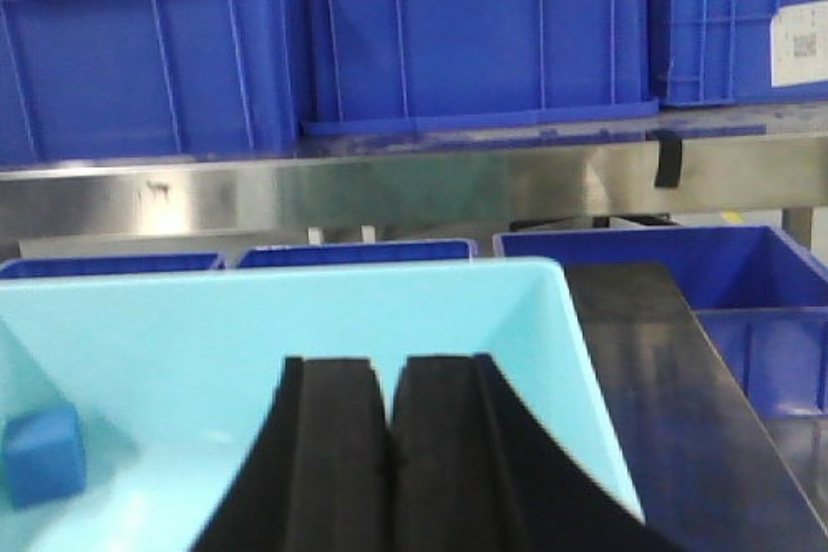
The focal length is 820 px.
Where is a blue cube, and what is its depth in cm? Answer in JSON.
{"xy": [42, 451], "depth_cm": 41.2}
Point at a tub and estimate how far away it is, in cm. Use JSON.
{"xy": [271, 284], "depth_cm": 43.0}
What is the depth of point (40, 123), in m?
0.737
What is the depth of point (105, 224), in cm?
68.3
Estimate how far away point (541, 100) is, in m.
0.794
